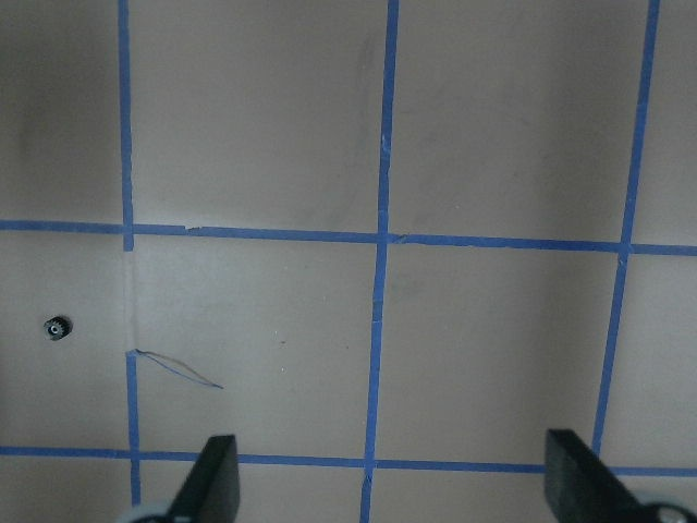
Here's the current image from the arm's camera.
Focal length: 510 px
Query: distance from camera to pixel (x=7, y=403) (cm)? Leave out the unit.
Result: 52.1
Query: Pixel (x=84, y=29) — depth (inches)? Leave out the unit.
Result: 18.0
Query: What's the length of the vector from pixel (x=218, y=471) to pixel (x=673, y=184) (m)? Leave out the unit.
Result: 0.516
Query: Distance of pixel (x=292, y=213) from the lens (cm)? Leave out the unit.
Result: 48.9
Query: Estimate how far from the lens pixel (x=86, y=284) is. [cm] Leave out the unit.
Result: 49.9
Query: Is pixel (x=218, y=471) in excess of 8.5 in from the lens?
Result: No.
